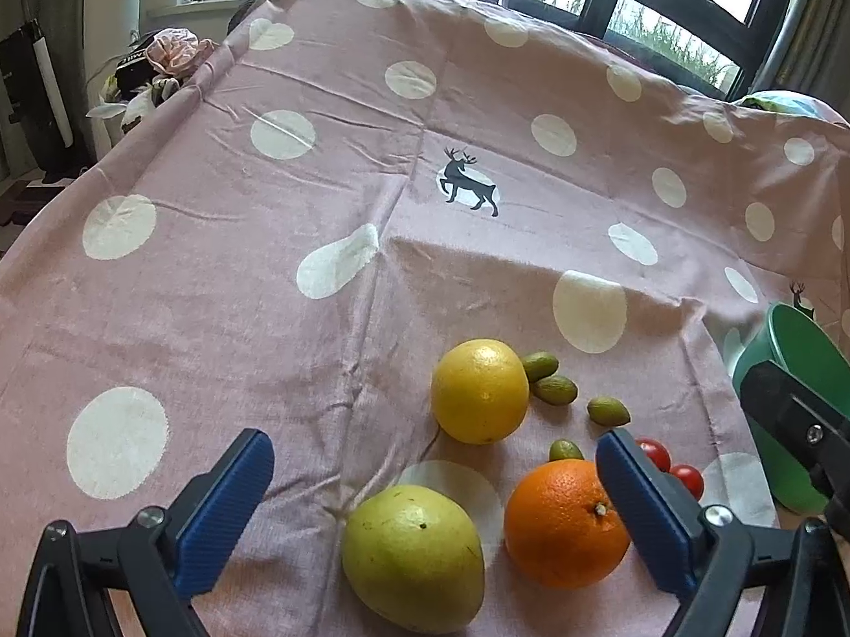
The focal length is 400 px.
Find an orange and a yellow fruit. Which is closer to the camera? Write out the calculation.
Orange: at (567, 535), depth ≈ 13.8 cm
Yellow fruit: at (480, 389), depth ≈ 18.4 cm
Compare the depths: 13.8 < 18.4
Closer to the camera: orange
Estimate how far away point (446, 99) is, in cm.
43.9
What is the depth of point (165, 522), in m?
0.060
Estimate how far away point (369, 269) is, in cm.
24.0
